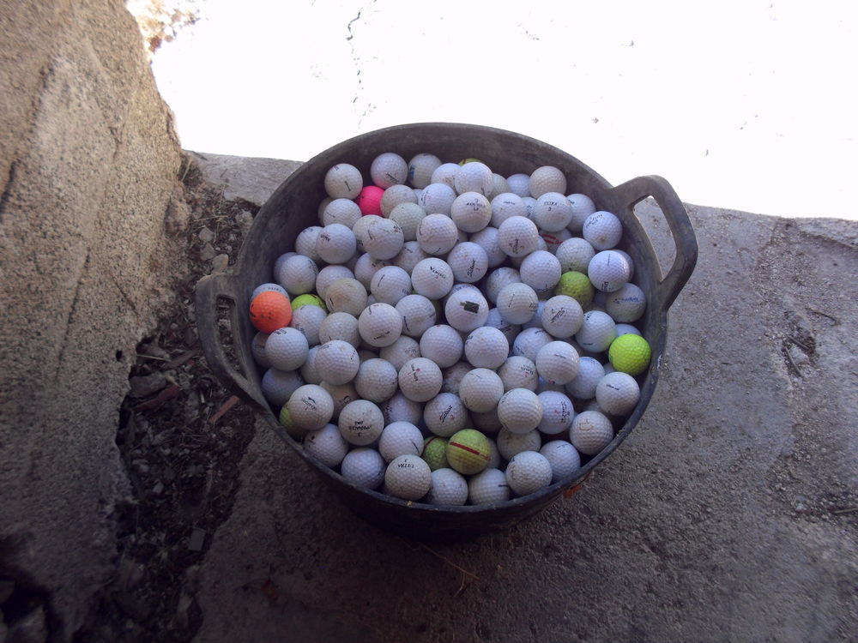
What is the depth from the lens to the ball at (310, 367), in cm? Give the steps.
Edges: (316, 345), (318, 384)
True size across the view ≈ 4.1 cm
Size in pixels = √((318 - 316)² + (384 - 345)²) = 39 px
Focal length ≈ 870 px
Depth = focal length · true size / size in pixels = 870 · 4.1 / 39 = 91.5 cm
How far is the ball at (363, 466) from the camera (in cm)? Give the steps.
Edges: (340, 468), (385, 468)
True size across the view ≈ 4.6 cm
Size in pixels = 385 - 340 = 45 px
Depth = focal length · true size / size in pixels = 870 · 4.6 / 45 = 88.9 cm
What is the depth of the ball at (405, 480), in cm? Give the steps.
Edges: (384, 477), (432, 477)
True size across the view ≈ 4.4 cm
Size in pixels = 432 - 384 = 48 px
Depth = focal length · true size / size in pixels = 870 · 4.4 / 48 = 79.8 cm
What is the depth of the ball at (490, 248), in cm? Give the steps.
Edges: (480, 231), (502, 263)
True size across the view ≈ 4.2 cm
Size in pixels = √((502 - 480)² + (263 - 231)²) = 39 px
Depth = focal length · true size / size in pixels = 870 · 4.2 / 39 = 93.7 cm
